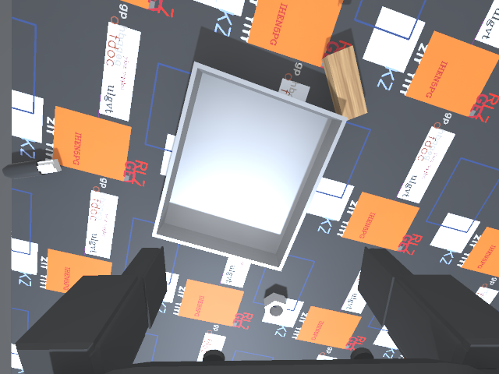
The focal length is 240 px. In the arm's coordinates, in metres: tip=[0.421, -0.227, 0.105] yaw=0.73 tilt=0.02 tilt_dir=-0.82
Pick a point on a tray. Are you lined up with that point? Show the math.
Tray: pixel (243, 168)
Where the gripper would land: (252, 183)
Offset right in the picture ~ -0.009 m
Offset up in the picture ~ 0.015 m
Picture right, in the arm's axes = (cos(yaw), sin(yaw)) = (cos(0.73), sin(0.73)) = (0.745, 0.667)
Picture up, in the arm's axes = (-sin(yaw), cos(yaw)) = (-0.667, 0.745)
Move = offset right * picture right + offset up * picture up = -0.009 * (0.745, 0.667) + 0.015 * (-0.667, 0.745) = (-0.017, 0.005) m
Target = tip + move = (0.421, -0.227) + (-0.017, 0.005) = (0.404, -0.222) m
Distance to move = sqrt((-0.017)**2 + 0.005**2) = 0.018 m
Lined up (within 0.02 m)? 0.018 < 0.02, so yes
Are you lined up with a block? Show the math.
Block: pixel (345, 83)
Where the gripper would land: (252, 183)
Offset right in the picture ~ 0.078 m
Offset up in the picture ~ 0.095 m
Picture right, in the arm's axes = (cos(yaw), sin(yaw)) = (cos(0.73), sin(0.73)) = (0.745, 0.667)
Picture up, in the arm's axes = (-sin(yaw), cos(yaw)) = (-0.667, 0.745)
Move = offset right * picture right + offset up * picture up = 0.078 * (0.745, 0.667) + 0.095 * (-0.667, 0.745) = (-0.005, 0.123) m
Target = tip + move = (0.421, -0.227) + (-0.005, 0.123) = (0.416, -0.104) m
Distance to move = sqrt((-0.005)**2 + 0.123**2) = 0.123 m
Lined up (within 0.02 m)? 0.123 >= 0.02, so no
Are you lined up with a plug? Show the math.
Plug: pixel (31, 168)
Where the gripper would land: (252, 183)
Offset right in the picture ~ -0.209 m
Offset up in the picture ~ 0.015 m
Picture right, in the arm's axes = (cos(yaw), sin(yaw)) = (cos(0.73), sin(0.73)) = (0.745, 0.667)
Picture up, in the arm's axes = (-sin(yaw), cos(yaw)) = (-0.667, 0.745)
Move = offset right * picture right + offset up * picture up = -0.209 * (0.745, 0.667) + 0.015 * (-0.667, 0.745) = (-0.166, -0.128) m
Target = tip + move = (0.421, -0.227) + (-0.166, -0.128) = (0.255, -0.355) m
Distance to move = sqrt((-0.166)**2 + (-0.128)**2) = 0.210 m
Lined up (within 0.02 m)? 0.210 >= 0.02, so no
